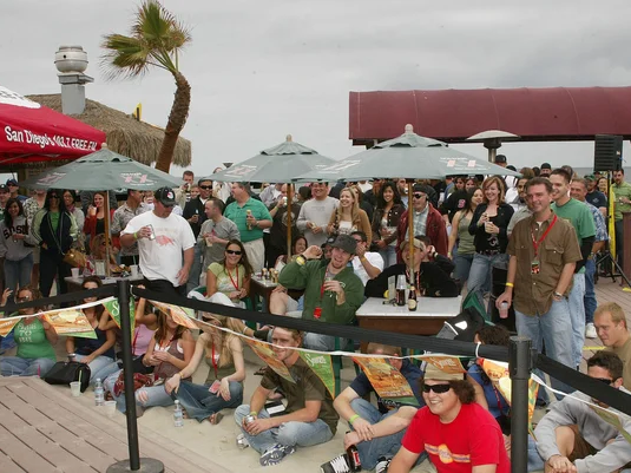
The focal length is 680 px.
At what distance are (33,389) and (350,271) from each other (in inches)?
115

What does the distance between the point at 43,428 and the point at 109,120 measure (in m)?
13.1

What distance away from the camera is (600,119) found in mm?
20225

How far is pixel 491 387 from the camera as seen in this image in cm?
462

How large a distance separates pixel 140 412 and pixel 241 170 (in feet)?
11.3

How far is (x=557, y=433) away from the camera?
13.2 ft

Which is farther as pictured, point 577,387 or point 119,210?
point 119,210

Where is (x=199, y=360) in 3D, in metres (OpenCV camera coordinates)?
(-1.03, 1.10, 6.08)

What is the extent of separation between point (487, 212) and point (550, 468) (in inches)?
144

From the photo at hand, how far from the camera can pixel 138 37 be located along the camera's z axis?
58.6ft

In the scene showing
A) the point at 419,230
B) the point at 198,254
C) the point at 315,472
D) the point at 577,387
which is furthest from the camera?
the point at 198,254

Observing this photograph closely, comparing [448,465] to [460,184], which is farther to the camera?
[460,184]

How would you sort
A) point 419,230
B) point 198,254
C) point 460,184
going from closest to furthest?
point 419,230 < point 198,254 < point 460,184

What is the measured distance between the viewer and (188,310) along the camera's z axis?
429cm

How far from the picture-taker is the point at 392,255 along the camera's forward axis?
28.6ft

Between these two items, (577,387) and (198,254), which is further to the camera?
(198,254)

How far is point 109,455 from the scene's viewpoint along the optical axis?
434 centimetres

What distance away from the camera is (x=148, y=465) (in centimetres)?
412

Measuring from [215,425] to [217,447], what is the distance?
461 mm

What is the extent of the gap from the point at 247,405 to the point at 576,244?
2.83m

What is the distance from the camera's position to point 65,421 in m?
5.00

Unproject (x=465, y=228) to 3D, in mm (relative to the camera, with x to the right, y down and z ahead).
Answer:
(1824, -101, 8236)

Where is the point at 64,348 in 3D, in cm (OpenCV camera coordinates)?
(-261, 116, 711)
